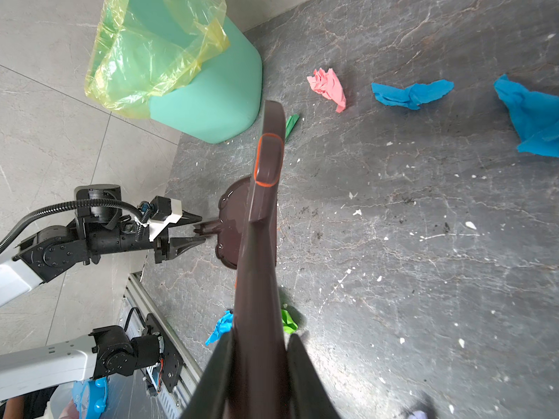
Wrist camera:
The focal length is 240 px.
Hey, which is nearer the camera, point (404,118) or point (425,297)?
point (425,297)
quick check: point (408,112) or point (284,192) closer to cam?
point (408,112)
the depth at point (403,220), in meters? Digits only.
0.284
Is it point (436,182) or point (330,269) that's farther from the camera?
point (330,269)
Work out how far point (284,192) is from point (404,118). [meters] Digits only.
0.194
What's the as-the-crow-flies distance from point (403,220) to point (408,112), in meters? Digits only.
0.128
